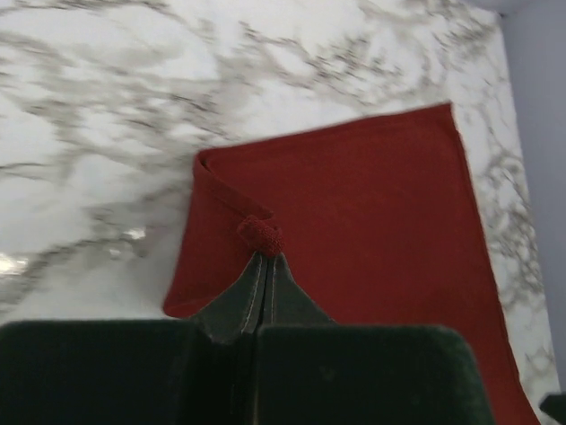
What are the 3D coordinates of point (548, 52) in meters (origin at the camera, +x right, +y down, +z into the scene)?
(0.406, -0.244, 0.532)

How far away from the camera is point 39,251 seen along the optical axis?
198 millimetres

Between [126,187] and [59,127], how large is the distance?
0.051 meters

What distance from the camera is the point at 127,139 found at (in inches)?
9.05

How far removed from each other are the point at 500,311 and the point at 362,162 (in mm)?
298

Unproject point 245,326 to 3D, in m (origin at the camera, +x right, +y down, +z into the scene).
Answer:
(-0.008, 0.025, 0.075)

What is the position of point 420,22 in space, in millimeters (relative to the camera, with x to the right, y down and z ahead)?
(165, -228, 421)

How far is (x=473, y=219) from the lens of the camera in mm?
443

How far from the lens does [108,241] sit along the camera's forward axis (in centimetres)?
21.8

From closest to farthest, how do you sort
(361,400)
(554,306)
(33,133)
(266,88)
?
(361,400) < (33,133) < (266,88) < (554,306)

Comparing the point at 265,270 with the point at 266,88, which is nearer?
the point at 265,270

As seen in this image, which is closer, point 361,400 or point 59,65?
point 361,400

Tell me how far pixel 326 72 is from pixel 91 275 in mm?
260

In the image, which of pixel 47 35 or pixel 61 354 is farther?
pixel 47 35

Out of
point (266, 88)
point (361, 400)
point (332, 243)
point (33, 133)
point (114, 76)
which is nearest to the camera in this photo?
point (361, 400)

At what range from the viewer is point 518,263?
504 millimetres

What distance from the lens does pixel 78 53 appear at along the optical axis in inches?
8.60

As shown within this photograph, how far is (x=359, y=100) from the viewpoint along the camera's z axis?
35.2 centimetres

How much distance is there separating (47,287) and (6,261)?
0.025 metres

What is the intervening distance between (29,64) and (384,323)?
0.341m

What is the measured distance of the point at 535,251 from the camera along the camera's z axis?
53.9 centimetres

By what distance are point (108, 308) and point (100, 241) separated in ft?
0.137

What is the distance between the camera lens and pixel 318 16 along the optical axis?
0.332m
